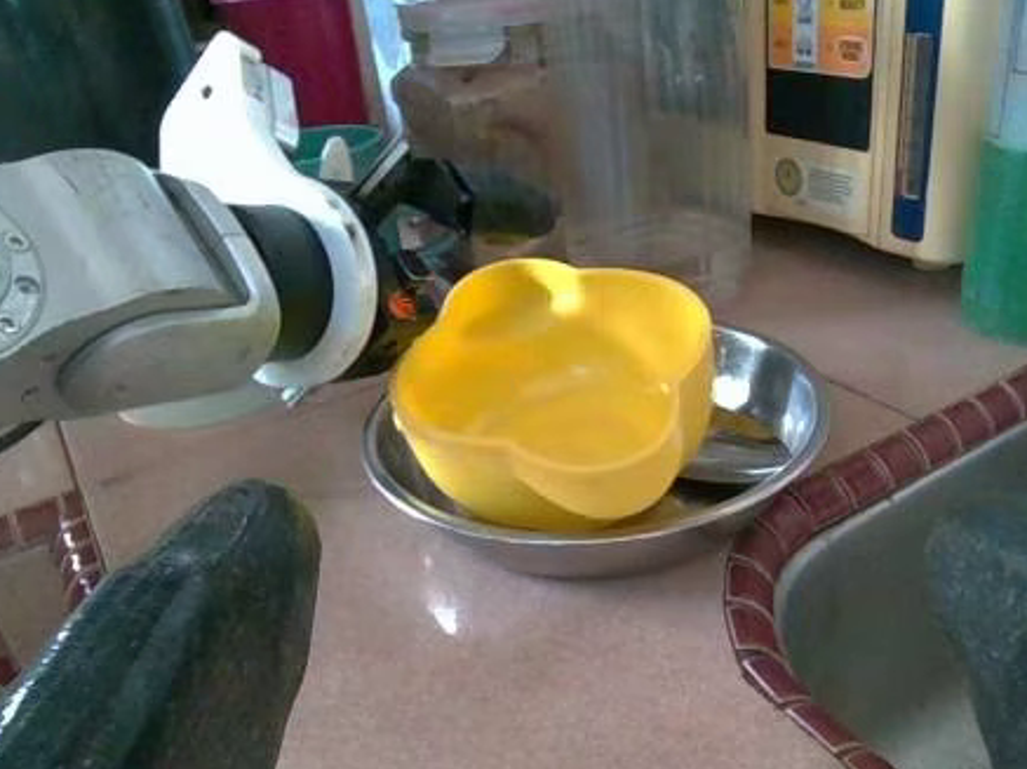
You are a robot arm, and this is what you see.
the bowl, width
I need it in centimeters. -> 10.5
